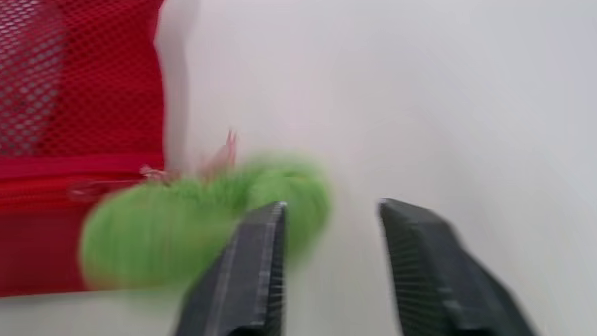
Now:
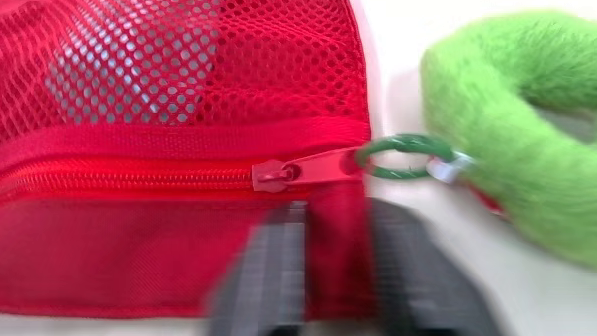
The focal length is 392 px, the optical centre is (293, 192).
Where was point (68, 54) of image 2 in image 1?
out of view
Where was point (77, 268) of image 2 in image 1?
out of view
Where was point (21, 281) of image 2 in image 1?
out of view
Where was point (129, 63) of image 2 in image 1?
out of view
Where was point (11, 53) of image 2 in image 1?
out of view
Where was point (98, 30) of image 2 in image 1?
out of view
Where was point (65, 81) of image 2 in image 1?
out of view
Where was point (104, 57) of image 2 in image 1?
out of view
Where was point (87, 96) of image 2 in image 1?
out of view
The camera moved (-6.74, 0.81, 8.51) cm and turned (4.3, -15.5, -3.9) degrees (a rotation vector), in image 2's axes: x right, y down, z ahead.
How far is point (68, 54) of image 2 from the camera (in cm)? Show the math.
In image 1: out of view, so can't triangulate
Depth: about 12.0 cm
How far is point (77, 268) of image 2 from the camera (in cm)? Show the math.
In image 1: out of view, so can't triangulate
Depth: about 10.4 cm
